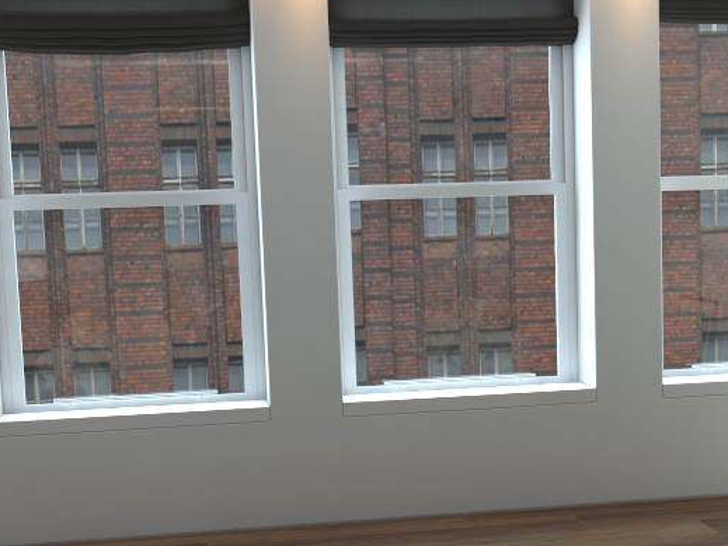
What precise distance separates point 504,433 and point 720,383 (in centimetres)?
130

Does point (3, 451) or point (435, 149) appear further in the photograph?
point (435, 149)

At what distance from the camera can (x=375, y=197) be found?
7.11 meters

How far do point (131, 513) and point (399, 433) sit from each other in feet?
4.96

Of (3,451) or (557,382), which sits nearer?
(3,451)

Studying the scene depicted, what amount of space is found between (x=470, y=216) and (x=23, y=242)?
2.50 metres

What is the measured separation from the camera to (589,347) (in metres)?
7.07

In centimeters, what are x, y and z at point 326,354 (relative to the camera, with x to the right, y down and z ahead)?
(-21, 44, 677)

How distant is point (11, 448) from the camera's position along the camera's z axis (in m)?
6.56

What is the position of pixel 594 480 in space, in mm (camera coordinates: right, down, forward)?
(1313, 1183, 6999)

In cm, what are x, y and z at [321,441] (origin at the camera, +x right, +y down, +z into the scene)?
(-23, 92, 679)

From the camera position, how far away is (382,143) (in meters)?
7.15

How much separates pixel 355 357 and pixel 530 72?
1.93 metres

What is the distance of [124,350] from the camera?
6.96 metres

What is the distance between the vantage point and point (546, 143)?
23.9ft

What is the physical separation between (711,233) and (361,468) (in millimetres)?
2536

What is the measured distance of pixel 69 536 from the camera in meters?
6.62

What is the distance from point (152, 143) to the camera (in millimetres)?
6977

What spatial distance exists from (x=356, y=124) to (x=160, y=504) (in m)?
2.38

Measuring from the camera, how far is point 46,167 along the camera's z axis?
691 cm

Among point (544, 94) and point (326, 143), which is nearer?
point (326, 143)
